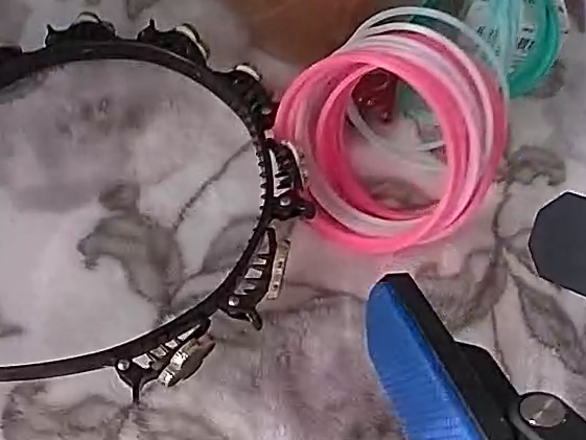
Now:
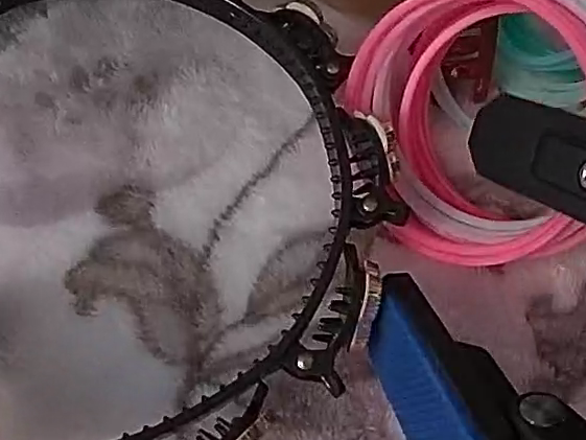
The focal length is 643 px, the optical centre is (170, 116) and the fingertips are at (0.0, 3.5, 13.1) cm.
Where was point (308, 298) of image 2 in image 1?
[238, 262]
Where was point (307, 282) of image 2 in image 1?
[240, 251]
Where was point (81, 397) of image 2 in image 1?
[86, 323]
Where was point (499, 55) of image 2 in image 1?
[400, 89]
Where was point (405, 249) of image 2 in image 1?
[318, 234]
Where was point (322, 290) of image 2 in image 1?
[248, 256]
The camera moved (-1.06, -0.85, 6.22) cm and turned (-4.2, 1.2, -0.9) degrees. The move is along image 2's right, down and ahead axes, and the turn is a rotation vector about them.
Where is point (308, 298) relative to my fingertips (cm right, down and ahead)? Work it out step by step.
Same point in image 1: (238, 262)
Lens distortion: small
Without the rotation = (238, 262) rotated by (4.2, -1.2, 0.9) degrees = (222, 214)
Shift in x = 222 − 308 = -86 px
Pixels from centre = 222 − 170 = 52 px
Depth = (focal length × move right − pixels from centre × move ahead) / shift = (643 × (-1.06) − 52 × 6.22) / (-86) = (-681.58 − 323.44) / (-86) = -1005.02 / (-86) = 11.7 cm
Right of the camera ≈ 2.6 cm
Down from the camera ≈ 3.4 cm
Offset = (right, down, depth) − fingertips = (2.6, 3.4, 11.7) − (0.0, 3.5, 13.1) = (2.6, -0.1, -1.4) cm
Between the fingers? maybe
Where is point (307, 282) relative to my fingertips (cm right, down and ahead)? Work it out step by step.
Same point in image 1: (240, 251)
Lens distortion: small
Without the rotation = (240, 251) rotated by (4.2, -1.2, 0.9) degrees = (224, 203)
Shift in x = 224 − 307 = -83 px
Pixels from centre = 224 − 170 = 54 px
Depth = (focal length × move right − pixels from centre × move ahead) / shift = (643 × (-1.06) − 54 × 6.22) / (-83) = (-681.58 − 335.88) / (-83) = -1017.46 / (-83) = 12.3 cm
Right of the camera = (x − centre x) × depth / focal length = (307 − 170) × 12.3 / 643 = 2.6 cm
Down from the camera = (y − centre y) × depth / focal length = (282 − 116) × 12.3 / 643 = 3.2 cm
Offset = (right, down, depth) − fingertips = (2.6, 3.2, 12.3) − (0.0, 3.5, 13.1) = (2.6, -0.3, -0.8) cm
Between the fingers? maybe
